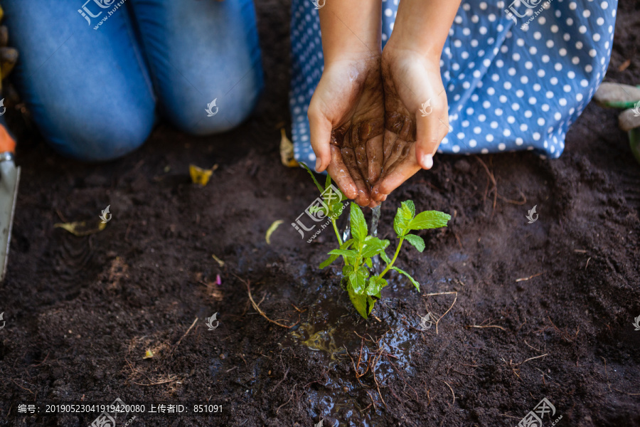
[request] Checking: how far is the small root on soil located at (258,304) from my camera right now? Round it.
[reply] 62 centimeters
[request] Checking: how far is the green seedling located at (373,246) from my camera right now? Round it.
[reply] 52 centimeters
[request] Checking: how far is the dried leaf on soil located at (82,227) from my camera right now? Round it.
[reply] 73 centimeters
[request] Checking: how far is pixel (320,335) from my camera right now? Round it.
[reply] 57 centimeters
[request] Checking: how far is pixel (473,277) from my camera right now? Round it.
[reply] 63 centimeters
